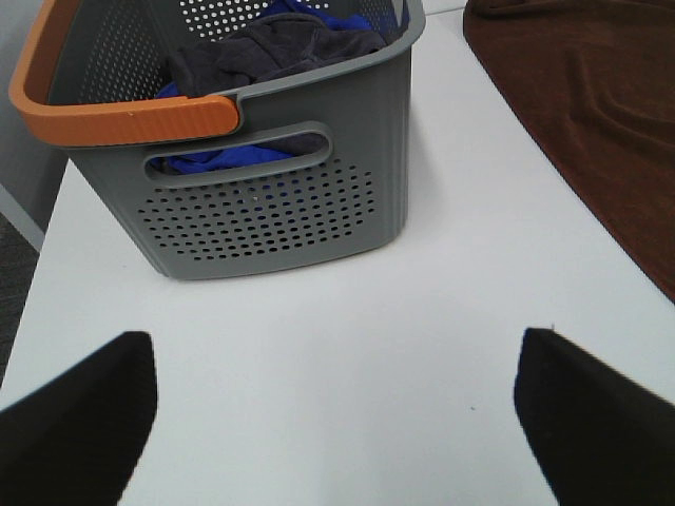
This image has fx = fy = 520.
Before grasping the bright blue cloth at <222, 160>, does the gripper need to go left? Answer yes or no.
Yes

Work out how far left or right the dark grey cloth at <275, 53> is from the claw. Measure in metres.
0.052 metres left

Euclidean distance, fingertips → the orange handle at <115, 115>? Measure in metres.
0.231 metres

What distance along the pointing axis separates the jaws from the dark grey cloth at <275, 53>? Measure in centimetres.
43.7 centimetres

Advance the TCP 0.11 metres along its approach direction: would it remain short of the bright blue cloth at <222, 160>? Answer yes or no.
Yes

